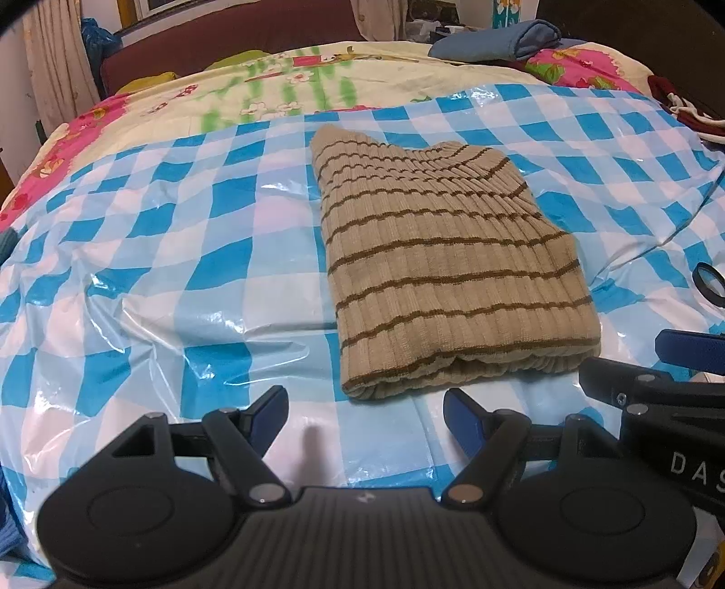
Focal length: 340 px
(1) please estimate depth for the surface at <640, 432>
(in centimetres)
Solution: Roughly 6.3 cm
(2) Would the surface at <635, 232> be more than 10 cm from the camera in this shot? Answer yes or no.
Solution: Yes
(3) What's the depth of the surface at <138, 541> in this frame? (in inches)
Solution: Roughly 1.5 in
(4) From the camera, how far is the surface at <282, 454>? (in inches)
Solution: Roughly 6.8 in
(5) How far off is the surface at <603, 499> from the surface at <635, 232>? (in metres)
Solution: Roughly 0.354 m
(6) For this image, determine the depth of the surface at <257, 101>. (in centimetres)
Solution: Roughly 50.8 cm
